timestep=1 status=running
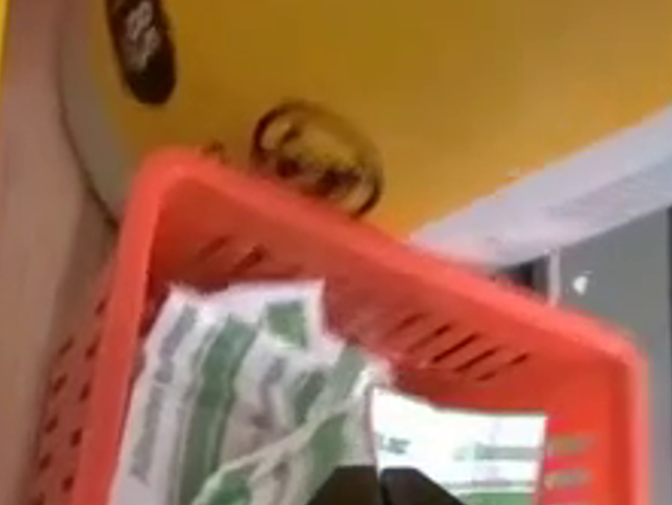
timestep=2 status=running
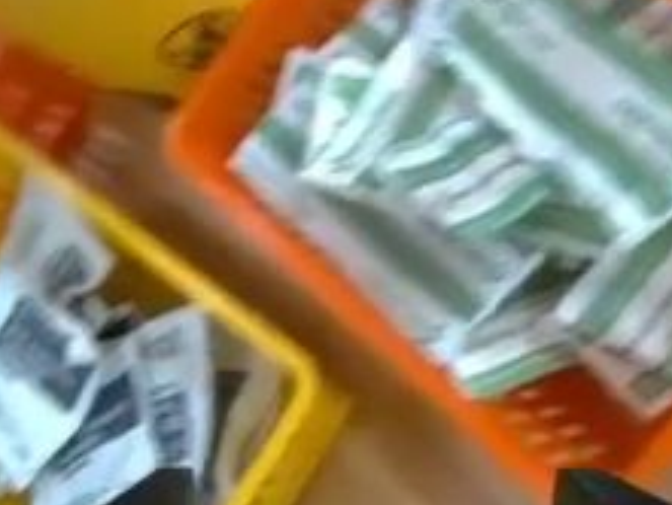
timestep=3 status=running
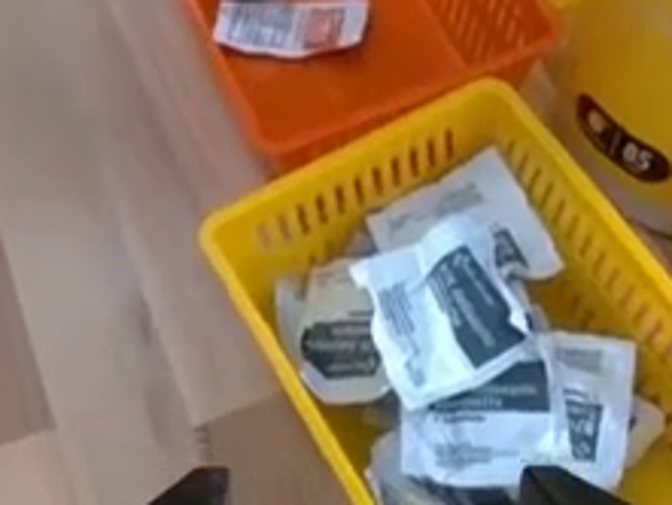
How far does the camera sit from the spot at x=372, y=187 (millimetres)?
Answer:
332
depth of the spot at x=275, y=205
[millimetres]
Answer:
315
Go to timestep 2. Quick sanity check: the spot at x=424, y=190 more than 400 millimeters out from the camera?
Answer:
No
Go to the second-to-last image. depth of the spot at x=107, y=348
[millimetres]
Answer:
287
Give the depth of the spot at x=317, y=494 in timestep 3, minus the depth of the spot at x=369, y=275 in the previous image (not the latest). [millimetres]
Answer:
82
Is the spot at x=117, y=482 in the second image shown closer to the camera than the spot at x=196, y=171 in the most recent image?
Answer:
Yes
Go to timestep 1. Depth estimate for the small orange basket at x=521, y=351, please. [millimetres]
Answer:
195
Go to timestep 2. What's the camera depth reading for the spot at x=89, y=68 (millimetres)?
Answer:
280
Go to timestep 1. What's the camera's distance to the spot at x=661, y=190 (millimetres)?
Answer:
156
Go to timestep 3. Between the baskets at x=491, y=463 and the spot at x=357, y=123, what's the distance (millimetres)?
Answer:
117
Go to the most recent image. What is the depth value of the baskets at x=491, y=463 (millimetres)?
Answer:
280
